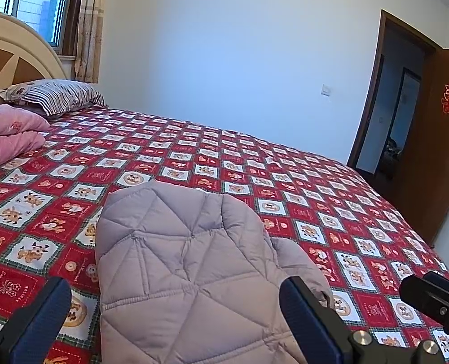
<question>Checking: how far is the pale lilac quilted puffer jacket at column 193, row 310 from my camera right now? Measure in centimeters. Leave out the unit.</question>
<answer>24.2</answer>
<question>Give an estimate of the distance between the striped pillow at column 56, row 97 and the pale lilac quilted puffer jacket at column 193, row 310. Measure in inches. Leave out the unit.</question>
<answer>49.1</answer>
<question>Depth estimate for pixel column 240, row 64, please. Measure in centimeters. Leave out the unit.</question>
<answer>224.7</answer>
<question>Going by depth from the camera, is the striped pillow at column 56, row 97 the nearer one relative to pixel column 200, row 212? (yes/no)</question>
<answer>no</answer>
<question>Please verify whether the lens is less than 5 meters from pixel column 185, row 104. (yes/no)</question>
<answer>yes</answer>
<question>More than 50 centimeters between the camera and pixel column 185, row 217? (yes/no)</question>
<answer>no</answer>
